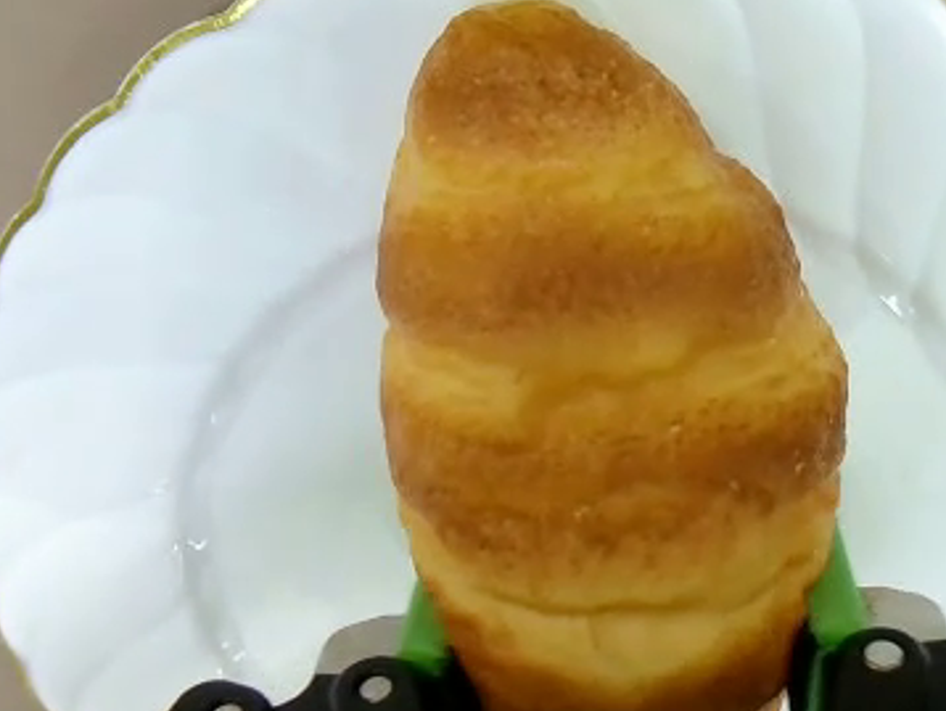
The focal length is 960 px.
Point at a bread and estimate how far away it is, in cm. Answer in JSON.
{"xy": [611, 408], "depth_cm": 10.3}
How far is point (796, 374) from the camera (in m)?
0.11
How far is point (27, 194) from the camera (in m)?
0.14
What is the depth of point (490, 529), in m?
0.11
